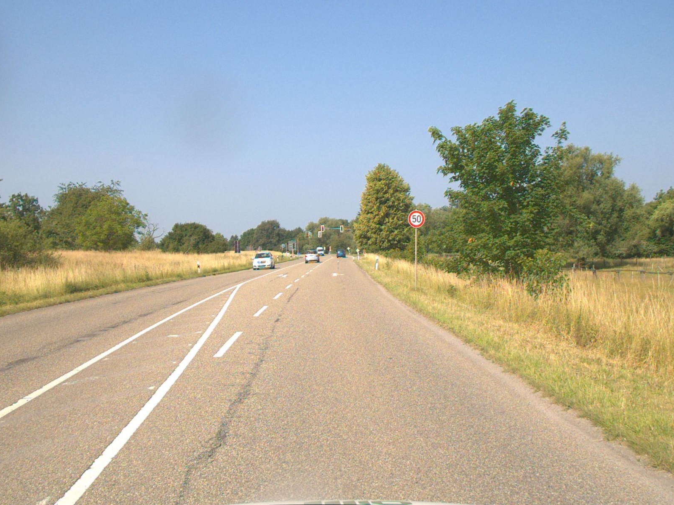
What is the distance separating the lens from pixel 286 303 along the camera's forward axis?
19.8 m

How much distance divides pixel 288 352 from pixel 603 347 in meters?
5.15

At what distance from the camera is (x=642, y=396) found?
6.99 meters

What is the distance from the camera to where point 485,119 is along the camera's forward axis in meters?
25.4

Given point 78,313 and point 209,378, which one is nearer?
point 209,378

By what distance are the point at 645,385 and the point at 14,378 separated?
751 cm

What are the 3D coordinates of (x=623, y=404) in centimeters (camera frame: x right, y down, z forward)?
(269, 136, 647)

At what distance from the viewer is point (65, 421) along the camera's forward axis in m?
6.17

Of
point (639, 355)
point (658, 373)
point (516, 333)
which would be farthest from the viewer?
point (516, 333)

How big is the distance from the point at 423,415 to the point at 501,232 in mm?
16888

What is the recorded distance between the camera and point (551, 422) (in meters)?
6.28

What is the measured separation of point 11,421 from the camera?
6149 millimetres

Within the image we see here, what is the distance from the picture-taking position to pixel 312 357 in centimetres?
976

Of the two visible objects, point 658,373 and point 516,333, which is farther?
point 516,333

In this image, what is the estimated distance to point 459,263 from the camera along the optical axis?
24.0 m

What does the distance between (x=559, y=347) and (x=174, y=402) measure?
6695 mm

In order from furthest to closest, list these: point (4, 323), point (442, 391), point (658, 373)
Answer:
1. point (4, 323)
2. point (658, 373)
3. point (442, 391)

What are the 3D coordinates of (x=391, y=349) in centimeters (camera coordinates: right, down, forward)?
(86, 146, 1081)

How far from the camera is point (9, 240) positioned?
155ft

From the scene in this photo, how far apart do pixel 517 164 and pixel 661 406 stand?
54.4 ft

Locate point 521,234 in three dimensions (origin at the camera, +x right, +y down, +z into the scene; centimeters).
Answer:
(608, -57, 2254)

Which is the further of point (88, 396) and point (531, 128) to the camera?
point (531, 128)

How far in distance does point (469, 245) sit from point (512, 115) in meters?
4.76
